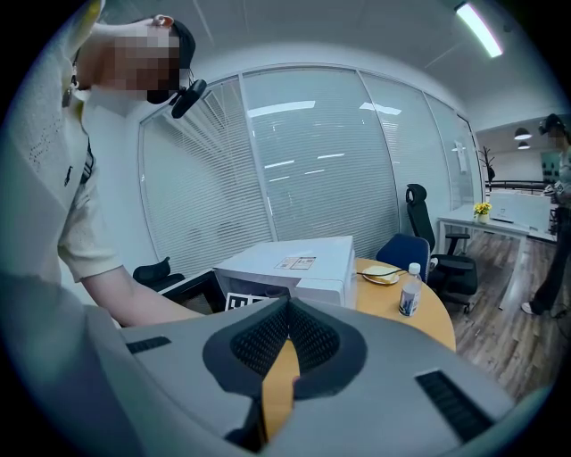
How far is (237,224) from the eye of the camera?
37.84 inches

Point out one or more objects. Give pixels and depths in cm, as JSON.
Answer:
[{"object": "microwave", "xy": [299, 263], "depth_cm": 33.9}, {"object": "plate", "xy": [370, 278], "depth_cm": 58.0}]

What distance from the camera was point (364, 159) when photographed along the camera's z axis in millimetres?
944

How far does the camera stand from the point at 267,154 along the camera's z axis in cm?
89.6

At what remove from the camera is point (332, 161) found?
93.2cm

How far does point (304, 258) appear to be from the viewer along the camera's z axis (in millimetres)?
366

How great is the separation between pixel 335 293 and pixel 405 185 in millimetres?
1425

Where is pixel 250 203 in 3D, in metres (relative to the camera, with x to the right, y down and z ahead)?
(-0.263, -0.196, 0.943)

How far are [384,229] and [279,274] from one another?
1163 millimetres

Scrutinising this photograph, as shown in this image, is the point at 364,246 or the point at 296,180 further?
the point at 364,246

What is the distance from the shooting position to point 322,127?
0.886 m

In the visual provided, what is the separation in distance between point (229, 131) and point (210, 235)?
0.820 meters

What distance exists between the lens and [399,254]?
2.670ft

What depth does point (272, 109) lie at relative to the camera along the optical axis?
0.841 metres

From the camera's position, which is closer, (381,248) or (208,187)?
(208,187)

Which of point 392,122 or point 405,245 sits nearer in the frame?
point 405,245

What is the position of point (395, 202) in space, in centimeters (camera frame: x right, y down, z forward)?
(99.9, -25.6, 102.0)

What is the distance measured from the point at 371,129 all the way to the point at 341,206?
782 mm
